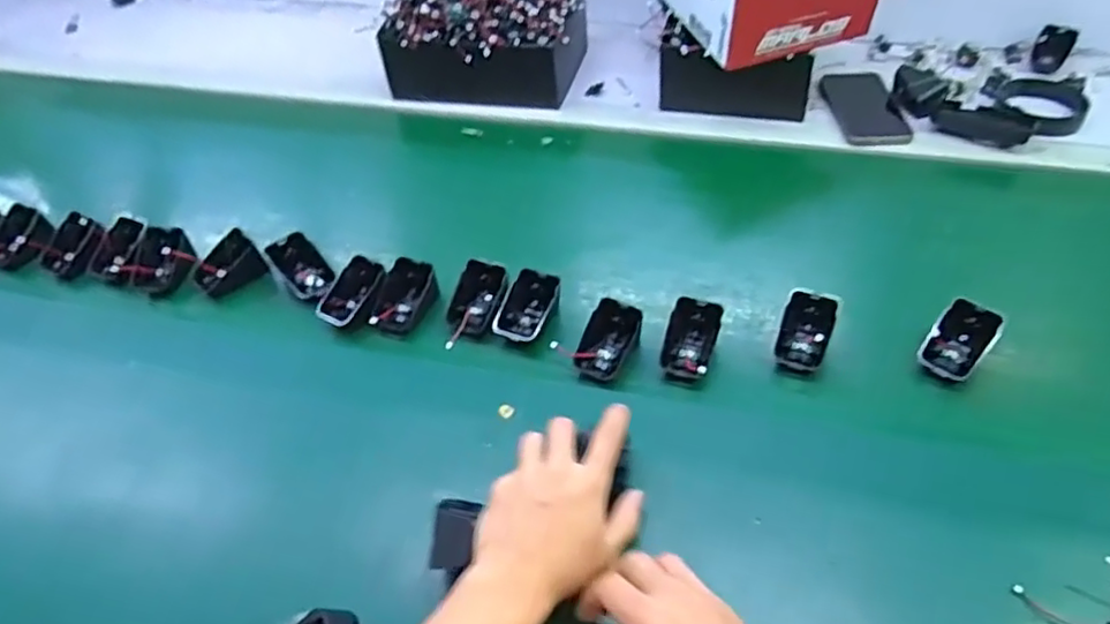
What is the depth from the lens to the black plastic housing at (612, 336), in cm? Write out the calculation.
Opposite edges: (625, 304), (591, 381)
Real size parallel to the image plane ≈ 7.4 cm
Size in pixels = √((625 − 591)² + (381 − 304)²) = 84 px
Focal length ≈ 720 px
Depth = focal length × real size ÷ size in pixels = 720 × 7.4 ÷ 84 = 63.4 cm
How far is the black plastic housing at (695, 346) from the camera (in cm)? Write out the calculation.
Opposite edges: (700, 300), (678, 382)
Real size parallel to the image plane ≈ 7.3 cm
Size in pixels = √((700 − 678)² + (382 − 300)²) = 85 px
Depth = focal length × real size ÷ size in pixels = 720 × 7.3 ÷ 85 = 61.8 cm
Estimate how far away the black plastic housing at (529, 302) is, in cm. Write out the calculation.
Opposite edges: (545, 273), (510, 342)
Real size parallel to the image plane ≈ 7.0 cm
Size in pixels = √((545 − 510)² + (342 − 273)²) = 77 px
Depth = focal length × real size ÷ size in pixels = 720 × 7.0 ÷ 77 = 65.5 cm
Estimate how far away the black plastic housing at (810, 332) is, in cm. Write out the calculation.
Opposite edges: (816, 293), (793, 373)
Real size parallel to the image plane ≈ 7.1 cm
Size in pixels = √((816 − 793)² + (373 − 293)²) = 83 px
Depth = focal length × real size ÷ size in pixels = 720 × 7.1 ÷ 83 = 61.6 cm
